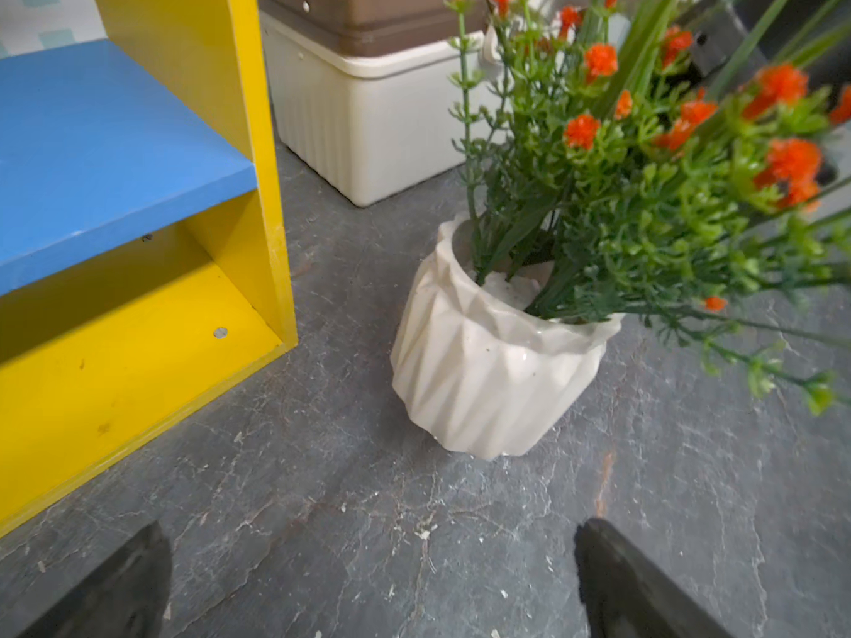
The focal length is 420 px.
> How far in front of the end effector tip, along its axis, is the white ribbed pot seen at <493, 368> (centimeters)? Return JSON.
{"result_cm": 8.0}
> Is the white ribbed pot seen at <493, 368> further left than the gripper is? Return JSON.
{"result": false}
